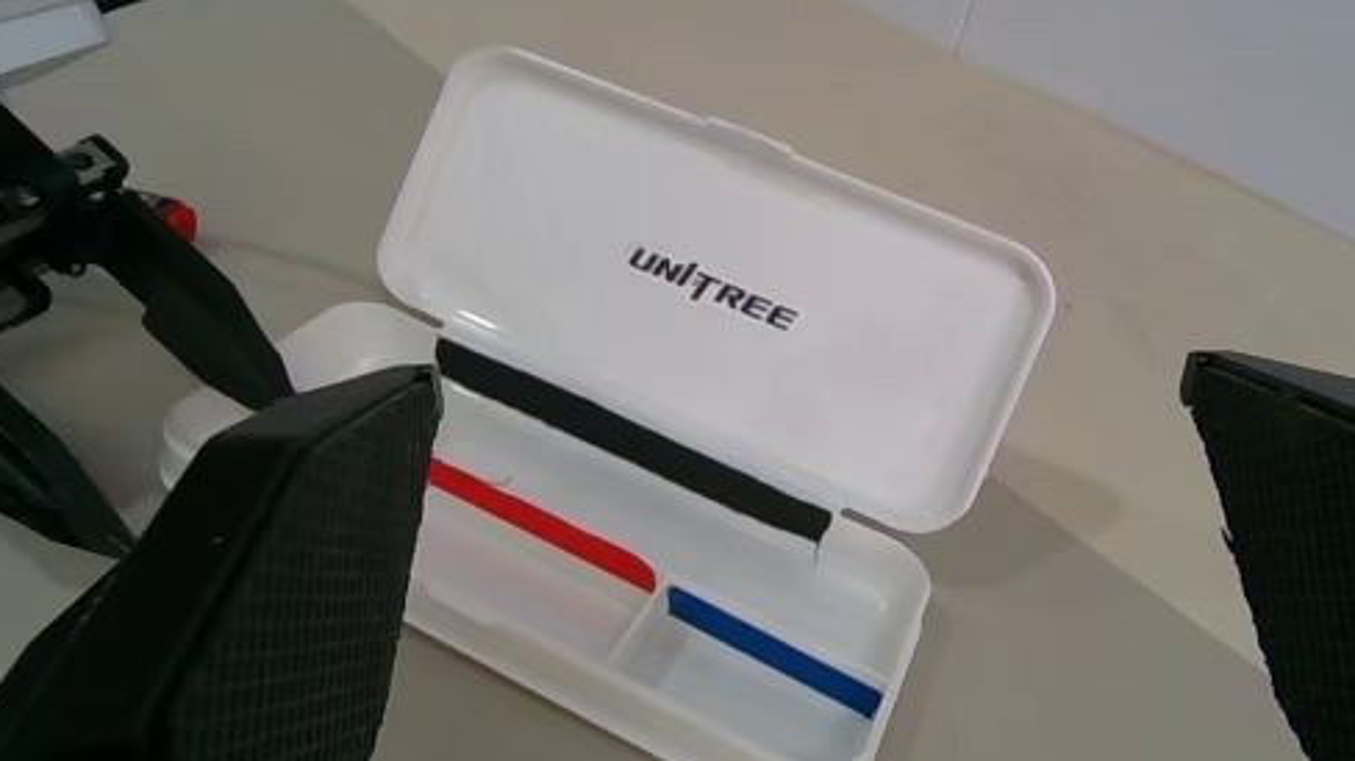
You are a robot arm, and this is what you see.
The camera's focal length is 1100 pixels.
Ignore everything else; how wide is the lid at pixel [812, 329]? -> around 8.3 cm
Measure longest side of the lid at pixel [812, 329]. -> around 18.0 cm
